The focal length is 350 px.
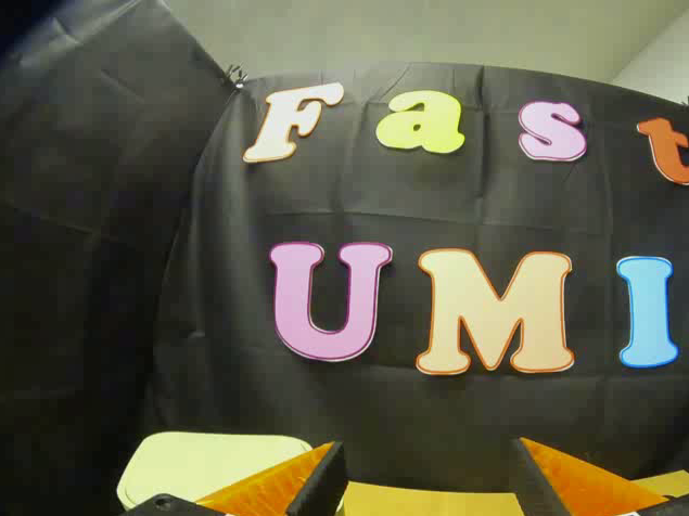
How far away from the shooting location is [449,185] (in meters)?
0.751

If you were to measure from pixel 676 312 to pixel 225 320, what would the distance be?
1076mm

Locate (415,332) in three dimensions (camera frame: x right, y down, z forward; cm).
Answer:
(14.2, 17.3, 67.8)

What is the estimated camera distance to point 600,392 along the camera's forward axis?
501 mm

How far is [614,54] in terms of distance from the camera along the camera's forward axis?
1.081 meters

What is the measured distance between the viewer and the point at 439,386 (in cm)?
63.6

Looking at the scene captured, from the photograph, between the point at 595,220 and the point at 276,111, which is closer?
the point at 595,220

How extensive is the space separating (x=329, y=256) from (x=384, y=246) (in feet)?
0.429

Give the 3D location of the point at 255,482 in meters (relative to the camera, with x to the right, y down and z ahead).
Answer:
(-0.037, 0.084, 0.092)

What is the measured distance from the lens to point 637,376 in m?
0.473

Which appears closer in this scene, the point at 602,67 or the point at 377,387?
the point at 377,387

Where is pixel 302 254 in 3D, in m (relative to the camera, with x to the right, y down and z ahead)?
(-0.100, -0.011, 0.800)

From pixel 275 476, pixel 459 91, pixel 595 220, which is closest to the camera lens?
pixel 275 476

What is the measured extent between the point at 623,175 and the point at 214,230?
1065 millimetres

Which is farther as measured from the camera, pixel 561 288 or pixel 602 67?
pixel 602 67

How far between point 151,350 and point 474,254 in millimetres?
911

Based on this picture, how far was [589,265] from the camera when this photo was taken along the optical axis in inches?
23.01

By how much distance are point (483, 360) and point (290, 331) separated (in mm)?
430

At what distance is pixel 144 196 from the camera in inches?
30.83

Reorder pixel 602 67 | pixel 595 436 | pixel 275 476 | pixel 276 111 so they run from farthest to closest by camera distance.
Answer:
pixel 602 67
pixel 276 111
pixel 595 436
pixel 275 476

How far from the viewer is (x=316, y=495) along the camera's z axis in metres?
0.090

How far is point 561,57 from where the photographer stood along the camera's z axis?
48.48 inches

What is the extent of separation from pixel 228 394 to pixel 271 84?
108.7cm
